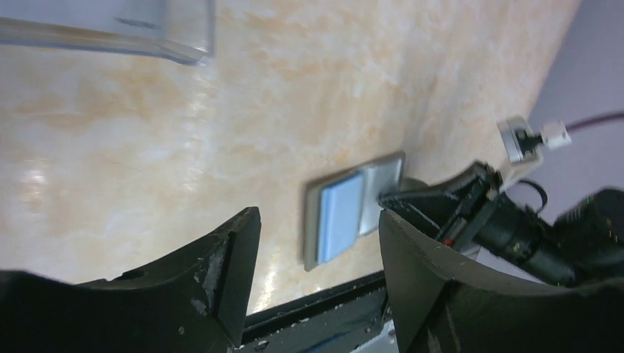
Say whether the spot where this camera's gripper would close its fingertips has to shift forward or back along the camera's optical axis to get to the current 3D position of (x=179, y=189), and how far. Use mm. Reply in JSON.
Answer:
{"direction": "forward", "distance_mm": 77}

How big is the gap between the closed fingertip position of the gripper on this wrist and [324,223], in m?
0.188

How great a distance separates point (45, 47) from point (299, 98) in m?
0.163

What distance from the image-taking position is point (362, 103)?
1.044 ft

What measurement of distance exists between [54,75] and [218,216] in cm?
14.0

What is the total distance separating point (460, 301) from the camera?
0.207 ft

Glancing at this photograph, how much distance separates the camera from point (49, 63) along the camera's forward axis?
0.157m

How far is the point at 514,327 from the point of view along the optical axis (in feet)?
0.165

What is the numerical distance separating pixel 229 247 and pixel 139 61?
0.142 m

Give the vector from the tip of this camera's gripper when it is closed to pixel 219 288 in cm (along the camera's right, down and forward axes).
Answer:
(-2.8, 1.3, -5.8)

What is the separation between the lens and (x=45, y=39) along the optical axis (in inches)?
6.00

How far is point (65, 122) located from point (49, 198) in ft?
0.150

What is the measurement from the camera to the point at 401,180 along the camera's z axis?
419 millimetres

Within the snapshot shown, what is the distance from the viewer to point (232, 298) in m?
0.103

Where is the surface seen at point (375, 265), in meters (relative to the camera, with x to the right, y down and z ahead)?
(0.087, 0.132, 0.475)

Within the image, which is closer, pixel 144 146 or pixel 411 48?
pixel 144 146

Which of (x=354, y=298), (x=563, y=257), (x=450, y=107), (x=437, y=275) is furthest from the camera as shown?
(x=354, y=298)

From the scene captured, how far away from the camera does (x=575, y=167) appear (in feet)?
2.209

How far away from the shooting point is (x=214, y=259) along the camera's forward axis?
87 mm

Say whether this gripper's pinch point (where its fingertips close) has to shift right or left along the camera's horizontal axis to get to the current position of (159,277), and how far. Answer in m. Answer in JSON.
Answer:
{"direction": "left", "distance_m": 0.035}

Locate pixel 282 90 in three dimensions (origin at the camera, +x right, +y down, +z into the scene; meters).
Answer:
(-0.028, -0.068, 0.252)

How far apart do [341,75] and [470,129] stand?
318 mm

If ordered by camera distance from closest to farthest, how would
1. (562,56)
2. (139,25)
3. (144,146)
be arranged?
(139,25)
(144,146)
(562,56)

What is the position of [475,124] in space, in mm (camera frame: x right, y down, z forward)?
(259, -85, 516)

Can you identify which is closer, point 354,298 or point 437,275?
point 437,275

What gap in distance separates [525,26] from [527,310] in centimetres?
59.8

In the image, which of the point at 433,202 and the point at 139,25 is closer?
the point at 139,25
